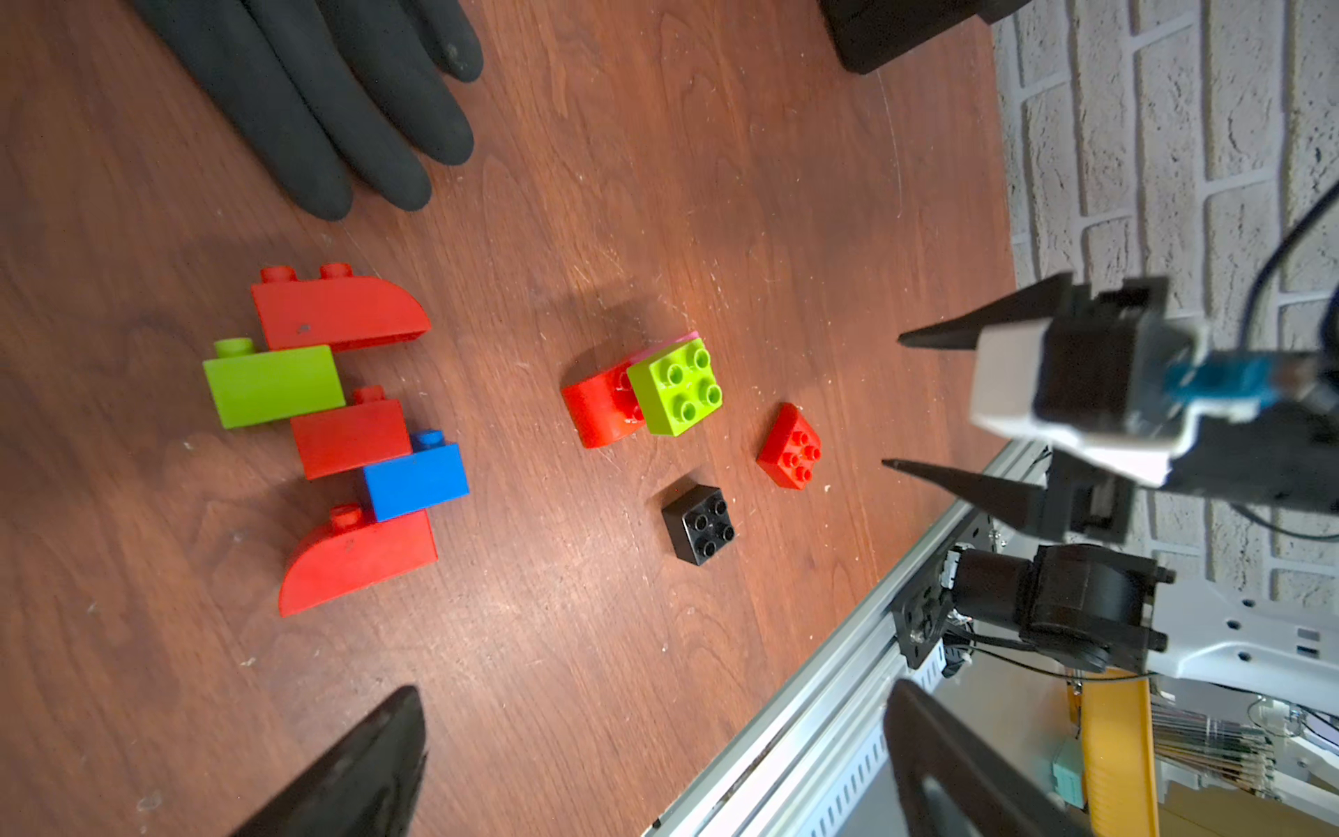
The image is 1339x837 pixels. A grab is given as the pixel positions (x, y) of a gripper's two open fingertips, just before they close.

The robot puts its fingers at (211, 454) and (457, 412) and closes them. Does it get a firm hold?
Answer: Yes

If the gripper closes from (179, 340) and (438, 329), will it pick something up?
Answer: Yes

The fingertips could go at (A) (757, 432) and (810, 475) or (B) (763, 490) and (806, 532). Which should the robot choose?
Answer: A

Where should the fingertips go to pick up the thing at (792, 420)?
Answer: [[762, 506], [805, 400]]

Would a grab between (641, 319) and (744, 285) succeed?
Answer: No

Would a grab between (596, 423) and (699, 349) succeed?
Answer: Yes

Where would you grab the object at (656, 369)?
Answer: [[609, 458], [684, 319]]

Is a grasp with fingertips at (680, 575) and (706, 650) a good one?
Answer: No

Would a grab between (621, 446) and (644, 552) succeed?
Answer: No

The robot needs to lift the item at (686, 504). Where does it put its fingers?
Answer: [[667, 467], [709, 580]]

